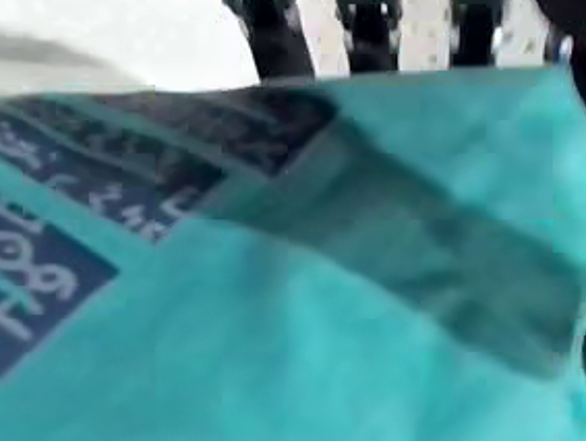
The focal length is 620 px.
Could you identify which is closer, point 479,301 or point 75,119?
point 479,301

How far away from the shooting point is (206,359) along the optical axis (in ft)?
0.320

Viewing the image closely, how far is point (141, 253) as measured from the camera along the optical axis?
0.110 metres

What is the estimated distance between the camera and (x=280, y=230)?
0.108 m

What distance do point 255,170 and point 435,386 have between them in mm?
54

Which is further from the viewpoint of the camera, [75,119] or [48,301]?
[75,119]

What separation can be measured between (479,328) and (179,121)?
0.249 ft

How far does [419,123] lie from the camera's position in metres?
0.113

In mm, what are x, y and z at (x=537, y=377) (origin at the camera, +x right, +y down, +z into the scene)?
(37, 25, 92)

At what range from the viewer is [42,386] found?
100 mm

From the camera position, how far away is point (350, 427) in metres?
0.086

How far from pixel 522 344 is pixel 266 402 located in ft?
0.131

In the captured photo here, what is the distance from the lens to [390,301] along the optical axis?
0.098 meters

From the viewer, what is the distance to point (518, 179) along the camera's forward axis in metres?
0.104

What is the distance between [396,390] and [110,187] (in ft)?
0.206

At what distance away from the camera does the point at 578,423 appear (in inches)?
3.52

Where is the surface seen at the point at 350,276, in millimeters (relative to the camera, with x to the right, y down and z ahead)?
(9, 9, 100)

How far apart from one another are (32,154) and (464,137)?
0.261 ft

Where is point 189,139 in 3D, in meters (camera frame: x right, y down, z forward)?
(-0.019, -0.016, 0.131)

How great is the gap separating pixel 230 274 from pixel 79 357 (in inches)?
0.95

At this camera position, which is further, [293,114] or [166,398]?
[293,114]
